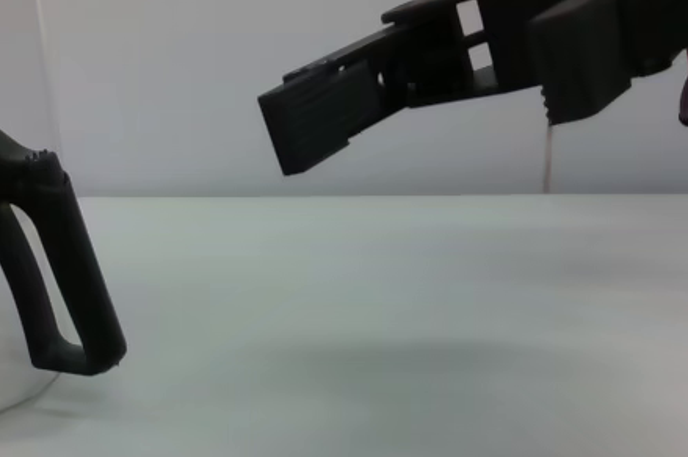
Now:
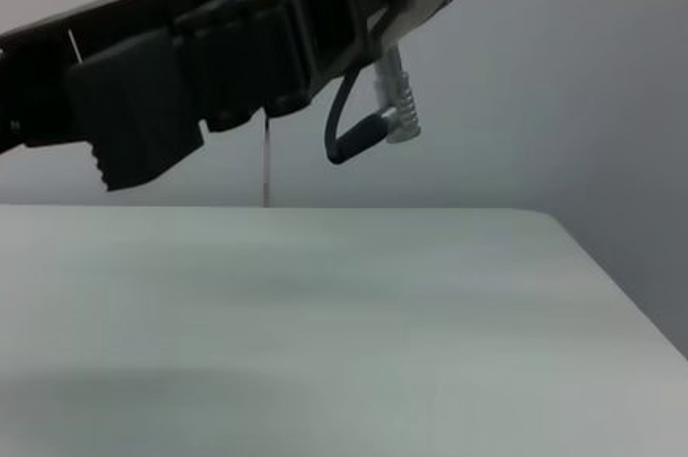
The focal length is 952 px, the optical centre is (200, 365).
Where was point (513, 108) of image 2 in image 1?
out of view
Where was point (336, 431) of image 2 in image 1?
[644, 410]
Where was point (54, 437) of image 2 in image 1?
[354, 403]
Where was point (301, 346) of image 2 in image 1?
[598, 329]
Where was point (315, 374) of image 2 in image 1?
[616, 356]
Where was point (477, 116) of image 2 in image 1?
out of view
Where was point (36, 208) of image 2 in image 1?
[310, 199]
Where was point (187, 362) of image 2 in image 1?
[477, 341]
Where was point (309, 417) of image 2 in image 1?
[613, 396]
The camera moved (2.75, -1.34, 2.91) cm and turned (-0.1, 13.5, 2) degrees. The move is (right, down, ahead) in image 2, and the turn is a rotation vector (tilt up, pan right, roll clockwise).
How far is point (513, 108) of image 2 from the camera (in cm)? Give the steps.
In image 1: out of view, so can't triangulate
Depth ≈ 69.7 cm
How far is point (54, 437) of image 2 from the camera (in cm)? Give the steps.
In image 1: (354, 403)
Lens distortion: small
With the camera's turn undone = (354, 403) rotated by (0.1, -13.5, -2) degrees = (129, 400)
Shift in x = 129 − 54 = 75 px
Pixels from centre = 129 − 200 = -71 px
Depth = (focal length × move right − pixels from centre × move ahead) ÷ shift = (952 × 2.75 − (-71) × 2.91) ÷ 75 = (2618 − (-206.61)) ÷ 75 = 2824.61 ÷ 75 = 37.7 cm
